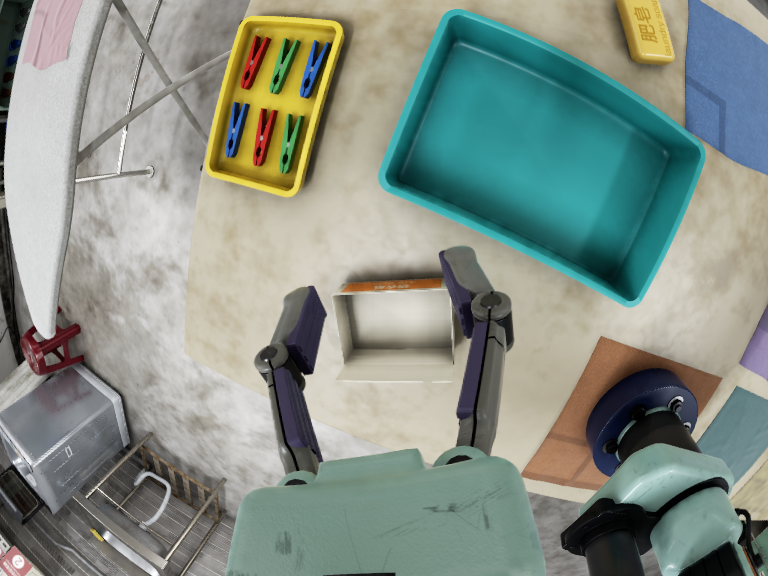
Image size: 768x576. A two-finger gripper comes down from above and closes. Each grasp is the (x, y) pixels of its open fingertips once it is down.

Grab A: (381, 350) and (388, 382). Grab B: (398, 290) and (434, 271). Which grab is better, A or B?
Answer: A

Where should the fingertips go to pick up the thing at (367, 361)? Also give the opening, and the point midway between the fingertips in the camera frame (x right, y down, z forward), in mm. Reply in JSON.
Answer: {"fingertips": [[386, 385], [398, 345]], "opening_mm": 57, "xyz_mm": [10, 90, 399]}

